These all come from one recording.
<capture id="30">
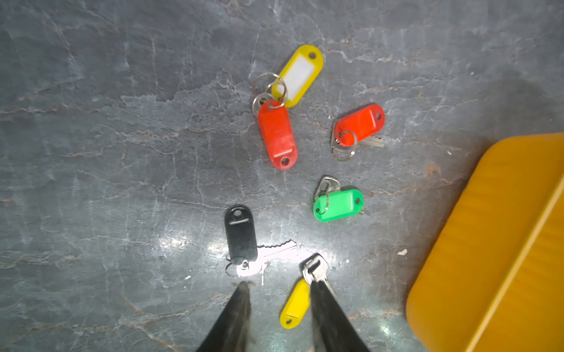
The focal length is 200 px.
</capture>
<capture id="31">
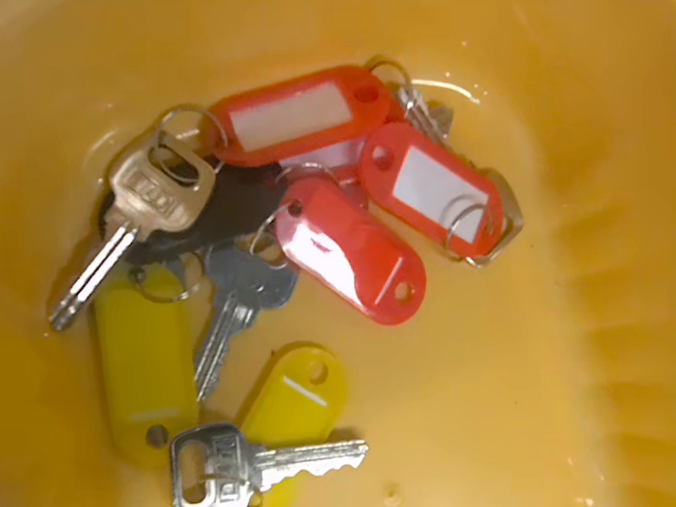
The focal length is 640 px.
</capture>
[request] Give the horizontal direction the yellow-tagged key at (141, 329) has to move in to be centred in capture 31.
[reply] right
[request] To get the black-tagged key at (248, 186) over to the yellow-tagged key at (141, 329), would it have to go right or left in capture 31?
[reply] left
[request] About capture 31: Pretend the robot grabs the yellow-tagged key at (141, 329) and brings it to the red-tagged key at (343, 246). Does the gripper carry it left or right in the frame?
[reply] right
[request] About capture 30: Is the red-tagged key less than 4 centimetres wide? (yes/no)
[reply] yes
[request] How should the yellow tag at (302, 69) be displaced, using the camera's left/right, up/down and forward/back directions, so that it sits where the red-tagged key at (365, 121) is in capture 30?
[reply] right by 5.5 centimetres, down by 3.0 centimetres, forward by 2.2 centimetres
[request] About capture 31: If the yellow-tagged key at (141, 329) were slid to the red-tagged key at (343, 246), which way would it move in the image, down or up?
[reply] up
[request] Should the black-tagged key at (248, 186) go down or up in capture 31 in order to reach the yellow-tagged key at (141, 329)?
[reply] down
